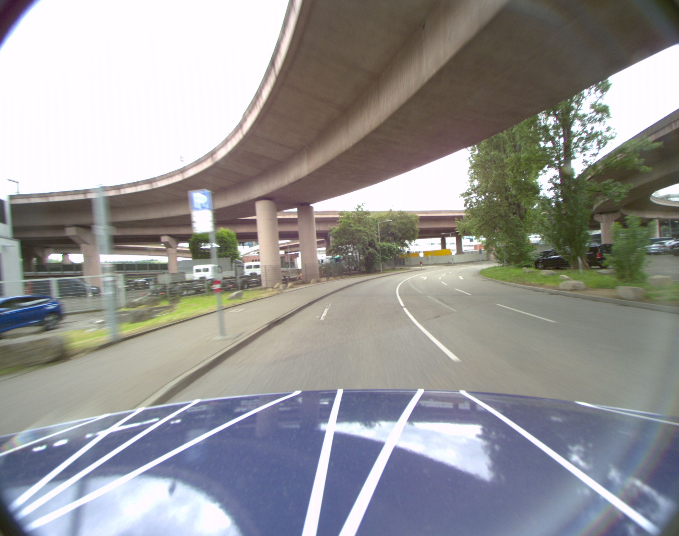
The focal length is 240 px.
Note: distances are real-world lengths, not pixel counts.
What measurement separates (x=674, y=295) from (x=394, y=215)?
39884 mm

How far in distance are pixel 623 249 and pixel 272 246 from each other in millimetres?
22962

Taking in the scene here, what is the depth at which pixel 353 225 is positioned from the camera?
117ft

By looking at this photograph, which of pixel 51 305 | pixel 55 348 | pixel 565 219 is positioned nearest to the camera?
pixel 55 348

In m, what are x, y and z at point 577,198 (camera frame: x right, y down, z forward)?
(14.10, -4.30, 14.21)

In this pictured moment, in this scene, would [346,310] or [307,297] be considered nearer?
[346,310]

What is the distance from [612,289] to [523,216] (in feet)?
51.3

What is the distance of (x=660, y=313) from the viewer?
6903mm

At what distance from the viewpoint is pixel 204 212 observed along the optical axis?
5.05 metres

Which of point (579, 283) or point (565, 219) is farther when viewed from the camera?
point (565, 219)

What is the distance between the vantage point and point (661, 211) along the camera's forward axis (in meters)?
73.2

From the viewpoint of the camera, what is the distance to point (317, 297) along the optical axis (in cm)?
1268

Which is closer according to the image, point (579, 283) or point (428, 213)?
point (579, 283)

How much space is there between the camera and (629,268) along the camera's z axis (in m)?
10.8

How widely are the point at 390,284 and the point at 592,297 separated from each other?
39.4 feet

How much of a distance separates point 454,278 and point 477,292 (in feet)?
37.7

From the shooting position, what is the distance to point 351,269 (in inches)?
1658

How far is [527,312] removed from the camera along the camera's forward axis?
25.7 ft

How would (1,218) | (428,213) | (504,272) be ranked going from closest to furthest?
(504,272), (1,218), (428,213)

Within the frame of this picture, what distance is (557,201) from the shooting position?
1560 centimetres

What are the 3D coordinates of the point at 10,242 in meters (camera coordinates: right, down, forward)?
(-34.10, -2.87, 24.59)

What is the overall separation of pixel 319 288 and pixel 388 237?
39.2 meters

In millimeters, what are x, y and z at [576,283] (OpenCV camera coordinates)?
(11138, 595, 11254)
